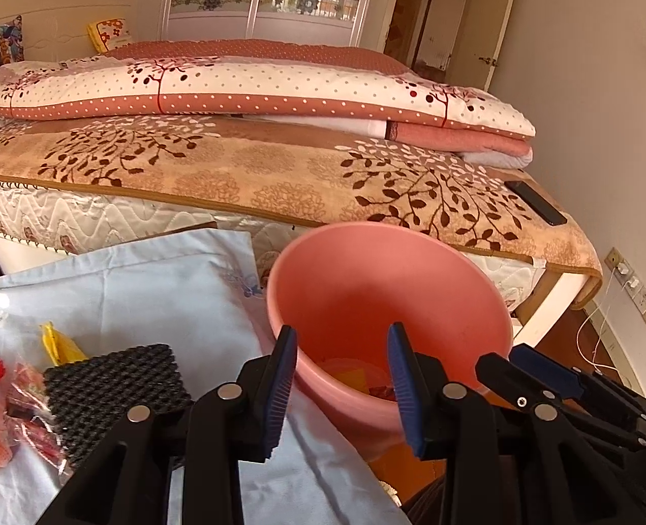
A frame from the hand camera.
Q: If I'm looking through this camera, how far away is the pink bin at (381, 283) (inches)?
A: 15.0 inches
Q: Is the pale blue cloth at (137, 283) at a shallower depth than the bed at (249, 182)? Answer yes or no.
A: Yes
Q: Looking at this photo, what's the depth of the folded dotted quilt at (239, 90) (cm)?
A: 54.5 centimeters
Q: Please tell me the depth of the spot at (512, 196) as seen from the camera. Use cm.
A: 53.4 centimeters
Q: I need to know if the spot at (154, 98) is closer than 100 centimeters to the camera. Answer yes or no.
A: Yes
